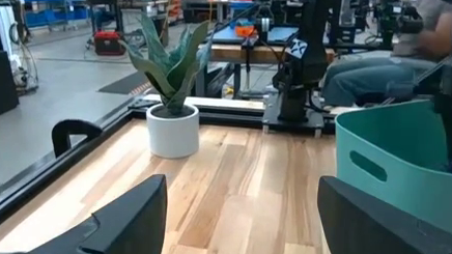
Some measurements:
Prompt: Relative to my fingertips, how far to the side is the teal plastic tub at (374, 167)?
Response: 17.5cm to the right.

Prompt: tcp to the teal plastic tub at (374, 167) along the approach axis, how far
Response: 27.0cm.

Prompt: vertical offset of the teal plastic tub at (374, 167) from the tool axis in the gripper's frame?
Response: 12.0cm down.

